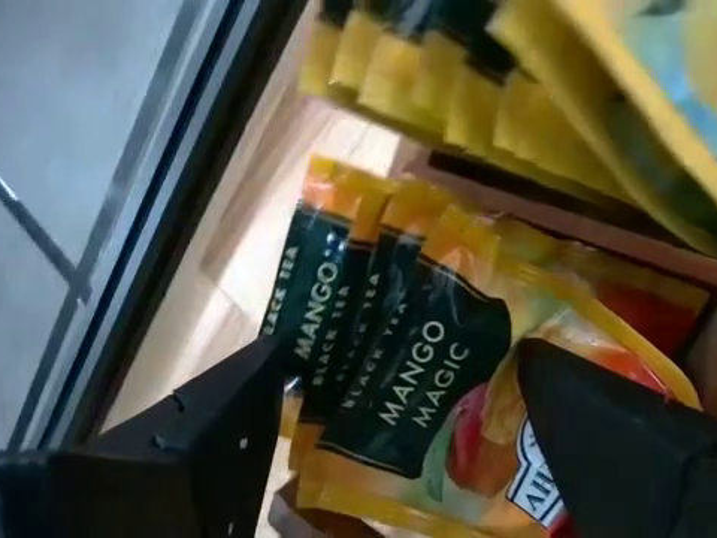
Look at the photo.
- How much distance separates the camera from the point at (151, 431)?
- 6.3 cm
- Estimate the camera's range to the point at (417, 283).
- 10.2 cm
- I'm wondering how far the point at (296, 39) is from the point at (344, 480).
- 14.6 cm
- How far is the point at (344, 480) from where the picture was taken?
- 11.0 cm
